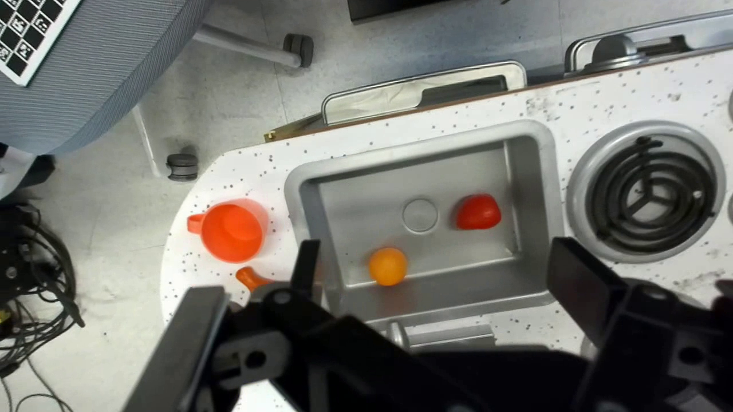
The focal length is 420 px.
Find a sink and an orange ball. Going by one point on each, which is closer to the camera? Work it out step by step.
Sink: at (423, 150), depth ≈ 36.3 cm
Orange ball: at (387, 266), depth ≈ 43.9 cm
Comparison: 36.3 < 43.9
Closer to the camera: sink
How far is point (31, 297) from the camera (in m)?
1.06
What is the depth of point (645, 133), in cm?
35.1
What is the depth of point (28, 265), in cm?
97.9
